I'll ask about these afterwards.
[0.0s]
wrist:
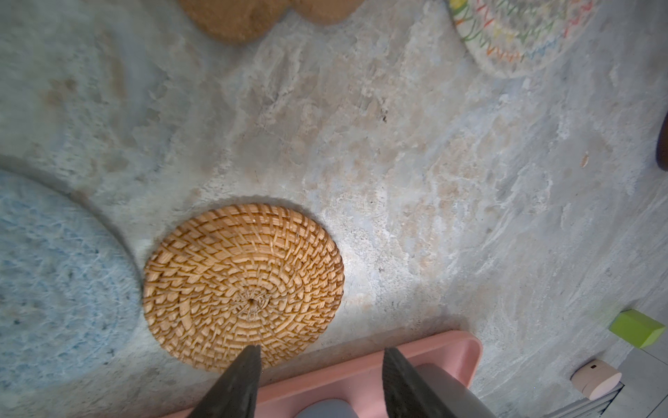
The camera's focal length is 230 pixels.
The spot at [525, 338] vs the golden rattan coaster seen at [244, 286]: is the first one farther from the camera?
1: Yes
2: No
1
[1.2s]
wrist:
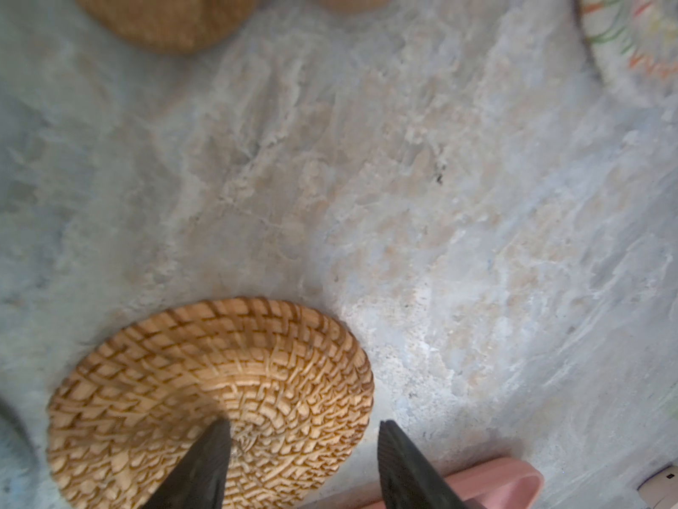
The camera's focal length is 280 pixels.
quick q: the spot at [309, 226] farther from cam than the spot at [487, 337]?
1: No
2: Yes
1
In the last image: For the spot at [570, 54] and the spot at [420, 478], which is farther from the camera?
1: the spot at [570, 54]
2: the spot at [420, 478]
1
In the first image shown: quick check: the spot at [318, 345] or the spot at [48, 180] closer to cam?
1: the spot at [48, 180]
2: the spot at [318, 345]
1
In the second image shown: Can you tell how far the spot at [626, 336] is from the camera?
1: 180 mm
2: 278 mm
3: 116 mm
1
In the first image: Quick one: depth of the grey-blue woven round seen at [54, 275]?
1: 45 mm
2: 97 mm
2
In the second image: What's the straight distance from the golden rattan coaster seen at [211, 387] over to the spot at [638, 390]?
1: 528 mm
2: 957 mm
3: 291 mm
3
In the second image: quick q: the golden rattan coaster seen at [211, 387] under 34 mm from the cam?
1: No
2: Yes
1
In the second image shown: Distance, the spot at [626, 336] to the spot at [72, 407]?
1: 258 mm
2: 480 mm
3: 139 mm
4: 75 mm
1
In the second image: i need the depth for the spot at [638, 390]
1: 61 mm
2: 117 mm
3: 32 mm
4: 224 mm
4
